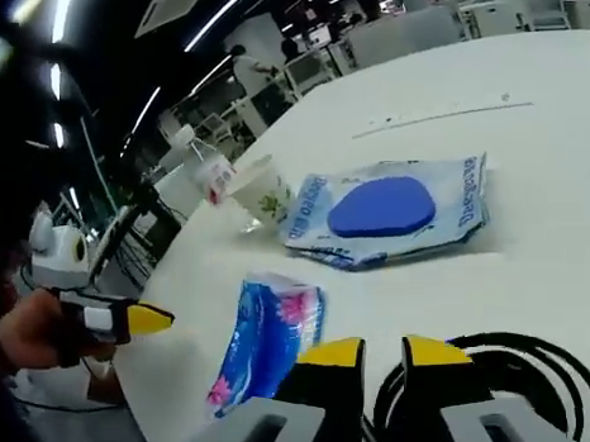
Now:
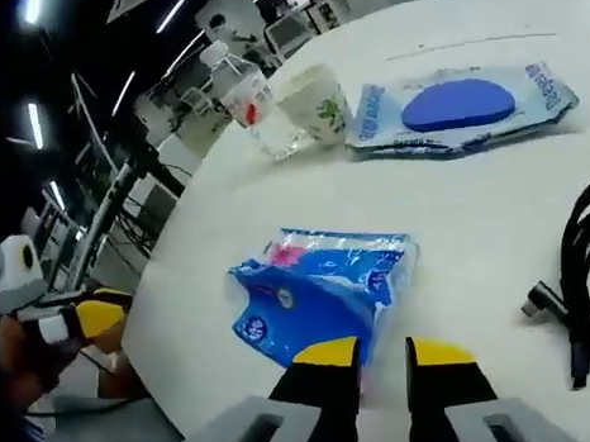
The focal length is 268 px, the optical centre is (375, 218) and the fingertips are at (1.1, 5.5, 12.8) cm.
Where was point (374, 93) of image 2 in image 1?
[314, 186]
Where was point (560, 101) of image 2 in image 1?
[472, 218]
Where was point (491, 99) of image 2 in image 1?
[409, 207]
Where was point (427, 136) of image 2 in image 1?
[341, 243]
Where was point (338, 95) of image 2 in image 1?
[279, 190]
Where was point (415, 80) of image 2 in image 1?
[356, 172]
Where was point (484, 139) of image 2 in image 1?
[382, 258]
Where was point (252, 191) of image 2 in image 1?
[217, 260]
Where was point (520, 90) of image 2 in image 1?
[445, 195]
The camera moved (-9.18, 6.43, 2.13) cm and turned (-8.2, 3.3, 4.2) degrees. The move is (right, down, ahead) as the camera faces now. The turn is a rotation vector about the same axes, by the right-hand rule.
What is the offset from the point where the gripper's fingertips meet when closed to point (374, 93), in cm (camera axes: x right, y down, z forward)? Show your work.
In image 1: (314, 186)
Lens distortion: small
With the camera's turn undone = (314, 186) rotated by (8.2, -3.3, -4.2) degrees = (292, 151)
Parallax in x = 292 - 374 = -82 px
Pixels from centre = 292 - 375 = -83 px
Depth = (focal length * move right - pixels from centre * move ahead) / parallax = (268 * (-9.18) - (-83) * 2.13) / (-82) = (-2460.24 - (-176.79)) / (-82) = -2283.45 / (-82) = 27.8 cm
Right of the camera ≈ -0.2 cm
Down from the camera ≈ -14.1 cm
Offset = (right, down, depth) - fingertips = (-0.2, -14.1, 27.8) - (1.1, 5.5, 12.8) = (-1.3, -19.6, 15.0) cm
Between the fingers? no
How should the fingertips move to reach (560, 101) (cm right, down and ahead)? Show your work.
In image 1: (472, 218)
Lens distortion: too large to triangulate
Depth by eye ≈ 16.7 cm
Right of the camera ≈ 15.3 cm
Down from the camera ≈ -9.7 cm
Offset = (right, down, depth) - fingertips = (15.3, -9.7, 16.7) - (1.1, 5.5, 12.8) = (14.2, -15.2, 3.9) cm
Between the fingers? no
